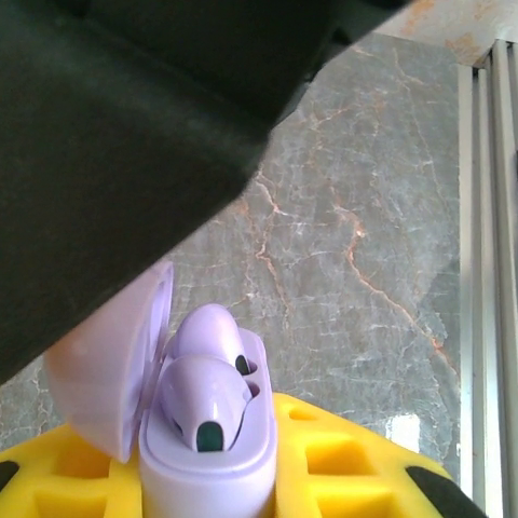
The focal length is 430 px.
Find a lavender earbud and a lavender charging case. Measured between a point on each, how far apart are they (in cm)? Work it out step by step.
Lavender earbud: at (205, 394), depth ≈ 6.1 cm
Lavender charging case: at (107, 366), depth ≈ 5.9 cm
Difference in the image plane ≈ 1.4 cm
Depth difference = 6.1 - 5.9 = 0.2 cm
Total distance = √(difference in the image plane² + depth difference²) = √(1.4² + 0.2²) = 1.4 cm
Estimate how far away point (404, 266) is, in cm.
30.8
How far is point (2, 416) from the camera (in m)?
0.232
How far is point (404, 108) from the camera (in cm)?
42.5
